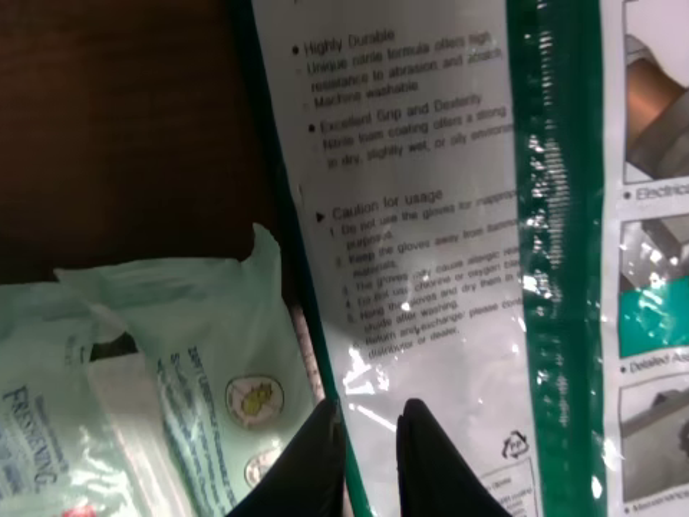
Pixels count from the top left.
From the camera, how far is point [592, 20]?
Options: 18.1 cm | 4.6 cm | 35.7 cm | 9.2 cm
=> 9.2 cm
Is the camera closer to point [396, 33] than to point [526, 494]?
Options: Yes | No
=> Yes
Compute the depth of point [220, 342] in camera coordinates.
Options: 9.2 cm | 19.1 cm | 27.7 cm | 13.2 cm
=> 9.2 cm
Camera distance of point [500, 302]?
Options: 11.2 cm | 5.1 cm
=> 11.2 cm
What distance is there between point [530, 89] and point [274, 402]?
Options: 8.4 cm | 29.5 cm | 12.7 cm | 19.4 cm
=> 8.4 cm
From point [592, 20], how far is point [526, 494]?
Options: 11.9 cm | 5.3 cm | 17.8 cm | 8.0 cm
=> 11.9 cm
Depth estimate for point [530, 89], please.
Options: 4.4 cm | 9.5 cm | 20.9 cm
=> 9.5 cm
